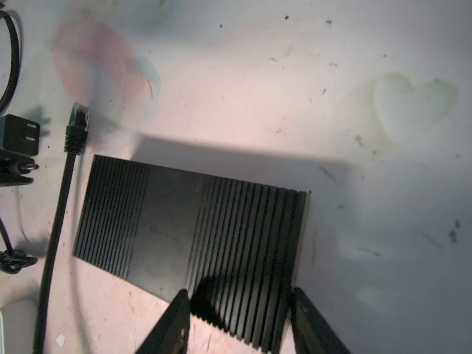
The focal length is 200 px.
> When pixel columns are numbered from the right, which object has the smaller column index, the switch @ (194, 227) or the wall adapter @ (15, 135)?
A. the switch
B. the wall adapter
A.
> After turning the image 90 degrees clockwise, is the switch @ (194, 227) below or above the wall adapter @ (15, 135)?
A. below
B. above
A.
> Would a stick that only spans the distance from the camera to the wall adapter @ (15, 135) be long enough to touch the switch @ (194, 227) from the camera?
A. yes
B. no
A.
